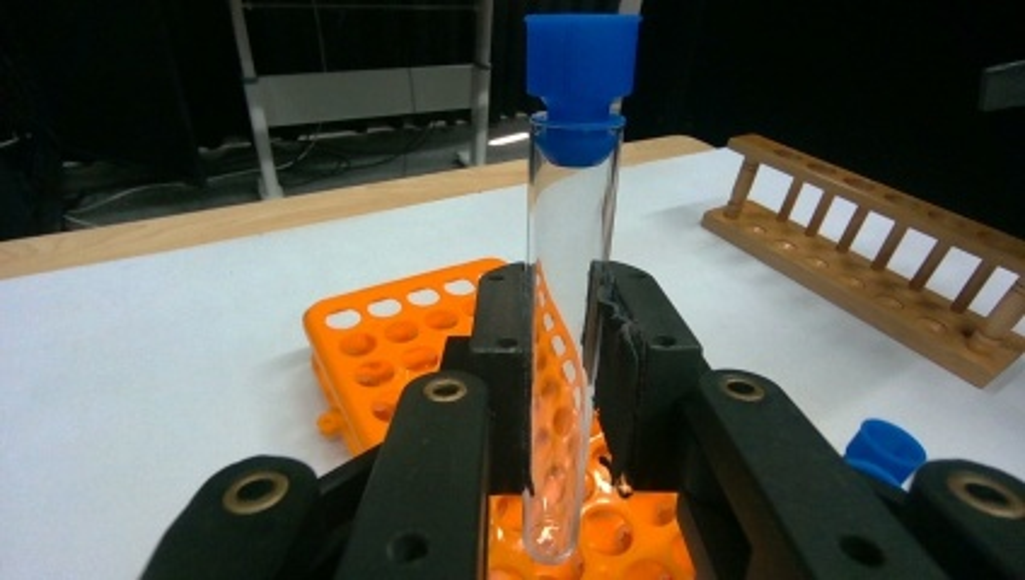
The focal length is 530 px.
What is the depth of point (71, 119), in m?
1.560
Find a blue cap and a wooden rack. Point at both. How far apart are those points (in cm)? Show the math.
Blue cap: at (581, 44), depth ≈ 6.5 cm
Wooden rack: at (970, 344), depth ≈ 35.0 cm
Offset across the image ≈ 30.7 cm
Depth offset = 35.0 − 6.5 = 28.5 cm
Distance = √(offset across the image² + depth offset²) = √(30.7² + 28.5²) = 41.9 cm
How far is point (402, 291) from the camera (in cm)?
29.4
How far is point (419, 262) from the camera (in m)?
0.404
